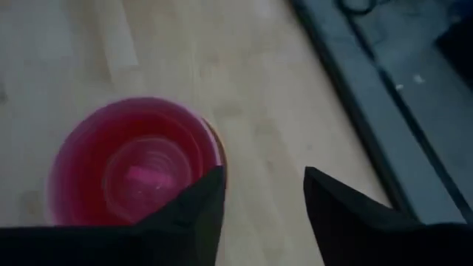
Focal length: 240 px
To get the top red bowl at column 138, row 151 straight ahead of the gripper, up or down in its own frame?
down
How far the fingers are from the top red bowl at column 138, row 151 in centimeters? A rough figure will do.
approximately 19 cm
